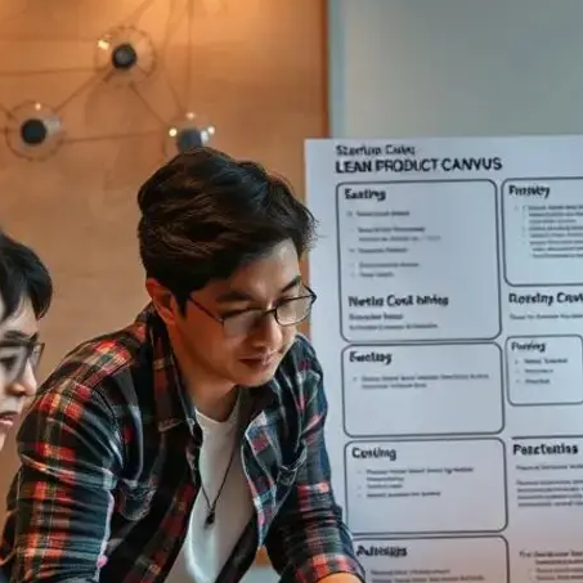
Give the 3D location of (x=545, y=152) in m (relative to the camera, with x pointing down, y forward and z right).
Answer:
(-0.23, 2.68, 0.41)

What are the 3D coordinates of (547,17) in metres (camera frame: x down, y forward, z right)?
(-0.72, 4.39, 0.68)

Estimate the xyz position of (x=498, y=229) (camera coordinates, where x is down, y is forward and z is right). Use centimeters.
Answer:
(-10, 267, 34)

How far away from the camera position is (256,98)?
4348mm

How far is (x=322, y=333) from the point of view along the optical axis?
8.65 feet

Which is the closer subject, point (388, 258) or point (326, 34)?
point (388, 258)

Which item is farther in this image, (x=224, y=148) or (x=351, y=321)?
(x=224, y=148)

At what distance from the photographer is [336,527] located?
2516 millimetres

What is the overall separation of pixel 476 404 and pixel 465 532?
206 millimetres

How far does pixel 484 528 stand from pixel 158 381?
2.01 feet

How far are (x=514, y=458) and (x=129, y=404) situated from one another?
2.22ft

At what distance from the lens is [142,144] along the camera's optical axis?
4.34m

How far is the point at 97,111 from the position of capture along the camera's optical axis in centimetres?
434

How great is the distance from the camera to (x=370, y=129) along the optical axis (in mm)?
4395

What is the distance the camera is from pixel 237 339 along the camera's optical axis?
227 centimetres

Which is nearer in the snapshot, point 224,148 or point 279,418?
point 279,418

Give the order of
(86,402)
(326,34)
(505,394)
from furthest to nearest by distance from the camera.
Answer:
(326,34)
(505,394)
(86,402)

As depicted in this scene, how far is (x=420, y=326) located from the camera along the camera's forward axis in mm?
2658

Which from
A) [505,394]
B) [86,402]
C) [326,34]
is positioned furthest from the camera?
[326,34]

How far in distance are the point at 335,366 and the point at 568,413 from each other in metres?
0.38

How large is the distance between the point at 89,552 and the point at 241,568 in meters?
0.35

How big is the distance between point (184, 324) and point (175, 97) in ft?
6.94

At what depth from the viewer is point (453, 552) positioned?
259cm
